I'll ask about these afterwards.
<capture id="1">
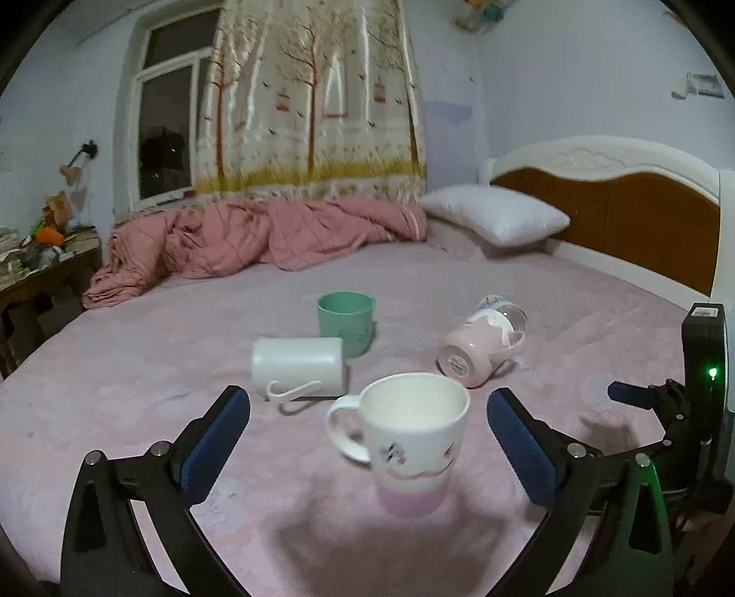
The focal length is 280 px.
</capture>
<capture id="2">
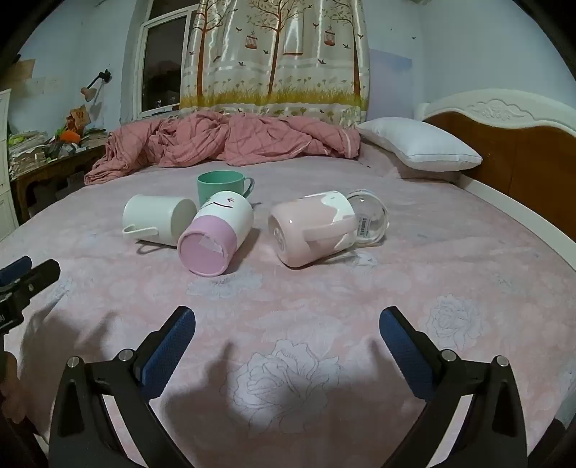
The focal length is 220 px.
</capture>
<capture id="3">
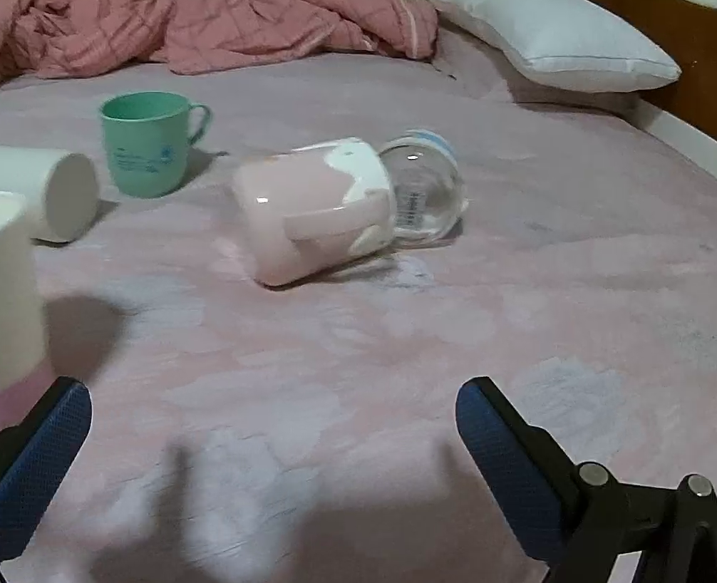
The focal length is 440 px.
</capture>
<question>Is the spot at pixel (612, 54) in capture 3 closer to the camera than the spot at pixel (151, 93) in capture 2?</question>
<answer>Yes.</answer>
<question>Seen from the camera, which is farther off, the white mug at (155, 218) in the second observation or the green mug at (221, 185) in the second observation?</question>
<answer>green mug</answer>
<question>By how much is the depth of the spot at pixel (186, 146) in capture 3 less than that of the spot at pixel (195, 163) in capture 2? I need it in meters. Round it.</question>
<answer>0.57</answer>
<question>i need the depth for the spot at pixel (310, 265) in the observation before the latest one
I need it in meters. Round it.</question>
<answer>0.27</answer>
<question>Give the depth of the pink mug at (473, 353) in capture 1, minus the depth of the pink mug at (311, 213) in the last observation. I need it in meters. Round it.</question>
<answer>0.07</answer>
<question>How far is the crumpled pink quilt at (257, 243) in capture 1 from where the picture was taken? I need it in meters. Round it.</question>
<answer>1.04</answer>
